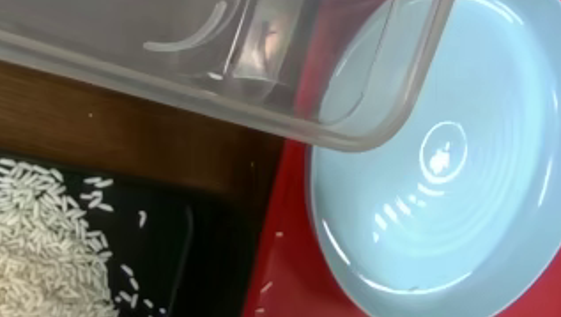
Give the depth of the spot at (542, 202) relative to the camera. In mm, please. Answer in a sentence. -> It's about 343 millimetres away.
what depth is the spot at (478, 314) at
In mm, please. Tell me briefly. -> Somewhere near 321 millimetres.
need distance the spot at (307, 271) to the spot at (473, 85)
In mm, please. Tell me briefly. -> About 131 millimetres apart.
What's the camera's distance to the spot at (473, 85), in mm? Tell me briefly. -> Looks like 315 millimetres.
what is distance of the spot at (395, 229) to the camera
In mm, please. Tell me briefly. -> About 305 millimetres from the camera.
